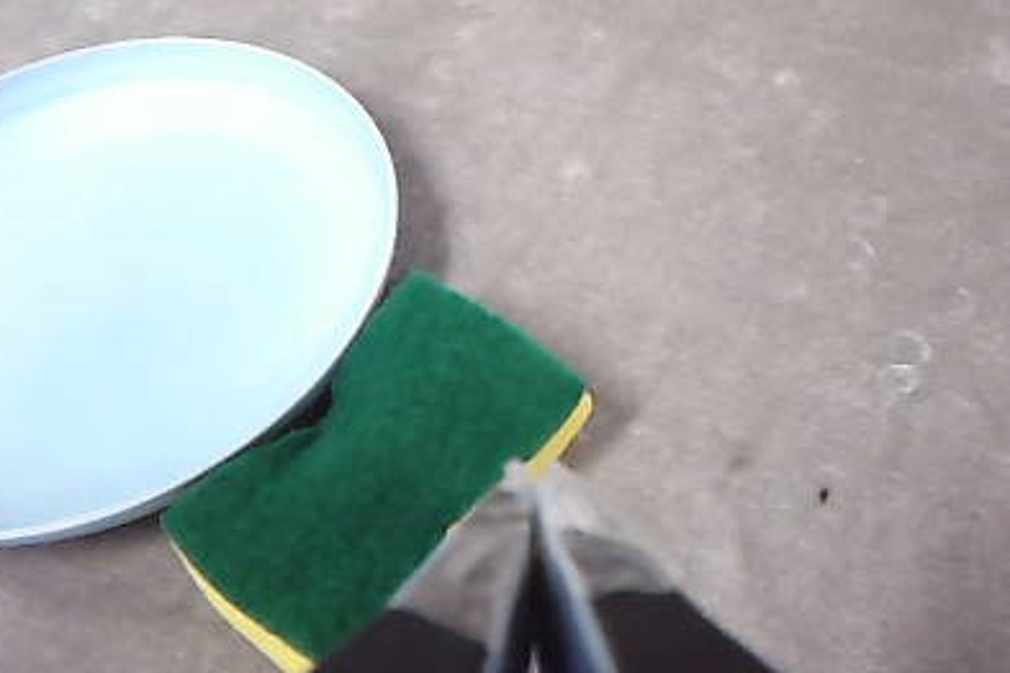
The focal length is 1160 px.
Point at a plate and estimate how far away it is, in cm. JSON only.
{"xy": [80, 283], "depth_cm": 38.1}
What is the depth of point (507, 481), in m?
0.13
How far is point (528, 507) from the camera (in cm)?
11.9
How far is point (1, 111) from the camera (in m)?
0.42
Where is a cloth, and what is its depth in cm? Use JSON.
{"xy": [376, 471], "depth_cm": 29.3}
